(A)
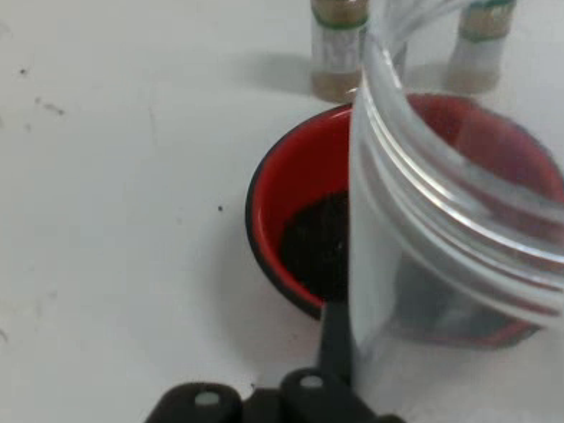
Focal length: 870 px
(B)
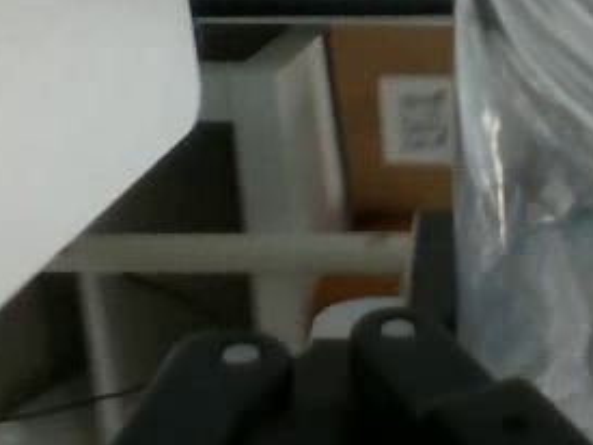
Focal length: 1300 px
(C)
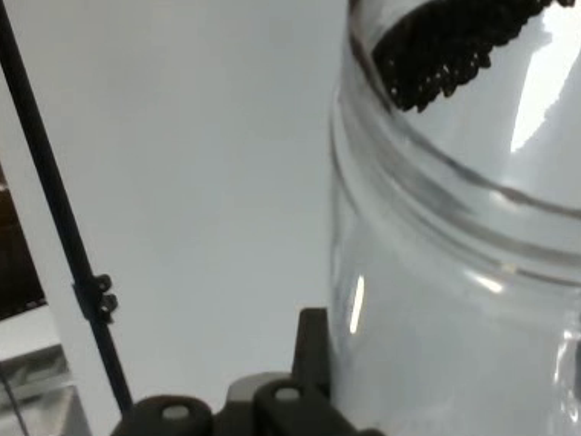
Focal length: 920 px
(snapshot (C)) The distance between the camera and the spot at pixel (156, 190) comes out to 101 cm.
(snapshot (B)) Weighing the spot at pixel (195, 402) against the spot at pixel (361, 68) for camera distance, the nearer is the spot at pixel (195, 402).
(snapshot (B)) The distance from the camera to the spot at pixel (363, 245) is 122 cm.
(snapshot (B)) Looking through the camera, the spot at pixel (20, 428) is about 160 cm away.
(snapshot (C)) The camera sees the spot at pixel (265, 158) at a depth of 100 cm.
